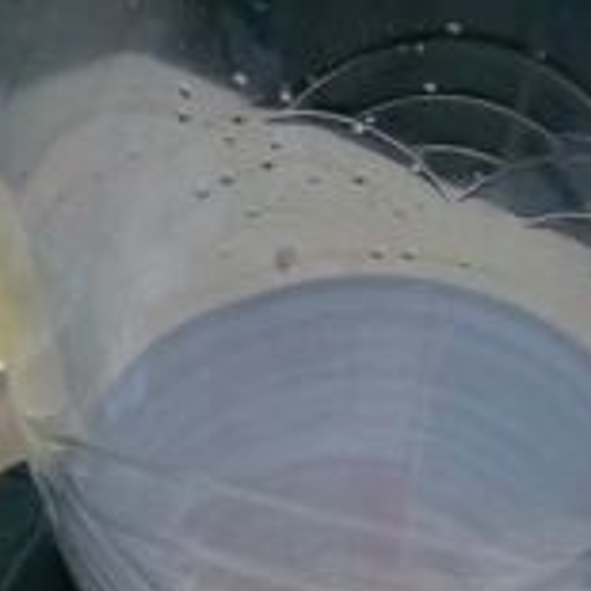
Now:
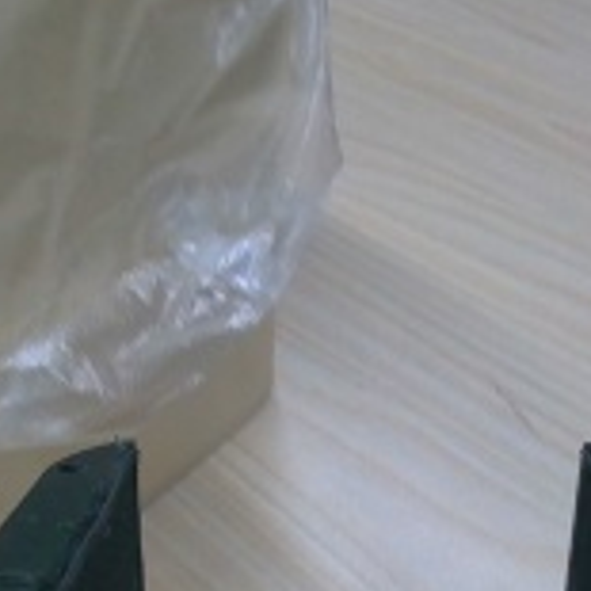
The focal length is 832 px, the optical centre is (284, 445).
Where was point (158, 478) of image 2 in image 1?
out of view
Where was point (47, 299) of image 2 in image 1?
out of view
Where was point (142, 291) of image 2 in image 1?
out of view
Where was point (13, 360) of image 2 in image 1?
out of view
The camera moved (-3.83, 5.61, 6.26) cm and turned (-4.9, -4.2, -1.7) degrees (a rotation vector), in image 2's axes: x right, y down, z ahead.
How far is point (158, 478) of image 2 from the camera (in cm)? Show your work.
In image 1: out of view, so can't triangulate
Depth ≈ 21.5 cm
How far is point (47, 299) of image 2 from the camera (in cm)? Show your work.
In image 1: out of view, so can't triangulate
Depth ≈ 14.3 cm
